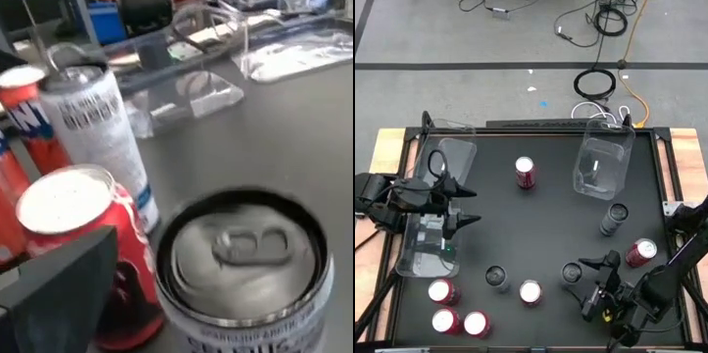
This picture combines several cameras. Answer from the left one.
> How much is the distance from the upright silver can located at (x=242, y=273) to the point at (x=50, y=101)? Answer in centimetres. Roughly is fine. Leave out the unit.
20
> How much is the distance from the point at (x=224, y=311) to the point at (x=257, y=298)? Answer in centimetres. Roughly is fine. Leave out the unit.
1
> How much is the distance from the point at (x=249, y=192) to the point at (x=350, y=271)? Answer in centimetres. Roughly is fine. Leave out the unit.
19
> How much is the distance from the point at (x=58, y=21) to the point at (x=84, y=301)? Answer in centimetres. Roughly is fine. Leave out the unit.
363
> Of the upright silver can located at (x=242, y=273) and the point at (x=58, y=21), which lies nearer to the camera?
upright silver can located at (x=242, y=273)
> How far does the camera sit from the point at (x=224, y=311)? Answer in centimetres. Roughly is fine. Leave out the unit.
9
